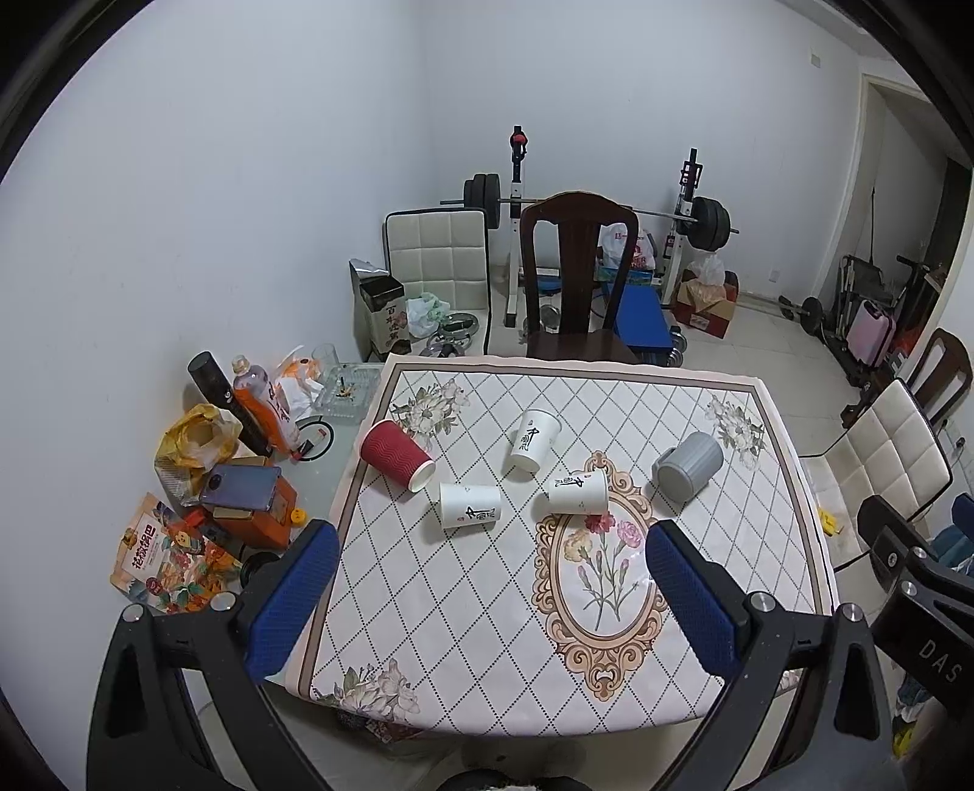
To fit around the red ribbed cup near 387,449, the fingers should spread 7.3 cm.
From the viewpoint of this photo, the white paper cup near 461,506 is 52.5 cm away.
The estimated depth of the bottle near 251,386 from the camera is 54.2 cm.
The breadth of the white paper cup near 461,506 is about 5.8 cm.
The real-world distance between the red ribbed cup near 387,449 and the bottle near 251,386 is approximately 26.4 cm.
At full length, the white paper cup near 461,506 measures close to 9.3 cm.
